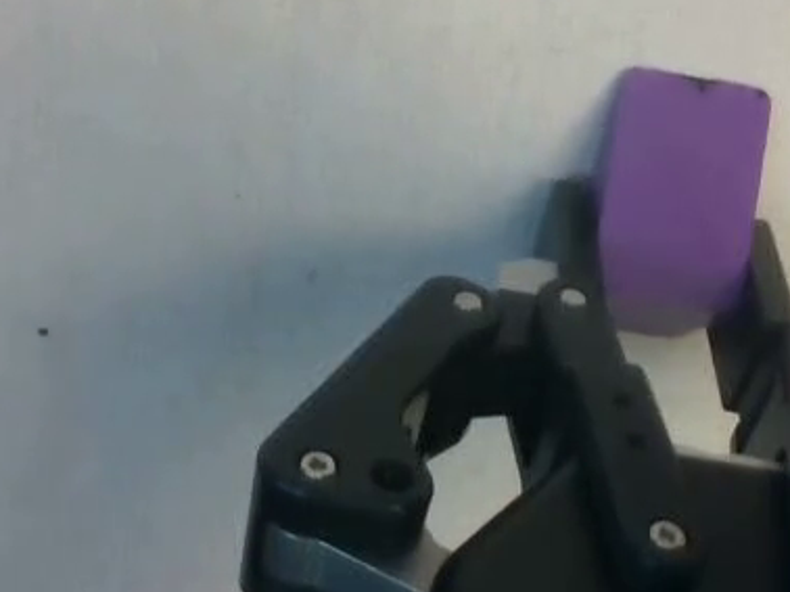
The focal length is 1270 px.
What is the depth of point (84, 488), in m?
0.301
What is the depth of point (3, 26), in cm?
22.2
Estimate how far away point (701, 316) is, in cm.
24.8
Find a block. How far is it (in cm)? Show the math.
Pixel: (686, 201)
Endpoints: (654, 336), (693, 77)
Size in pixels = sqrt((693 - 654)**2 + (336 - 77)**2) = 262 px
Actual size ~ 5.4 cm
Distance = focal length * actual size / size in pixels = 1270 * 5.4 / 262 = 26.2 cm
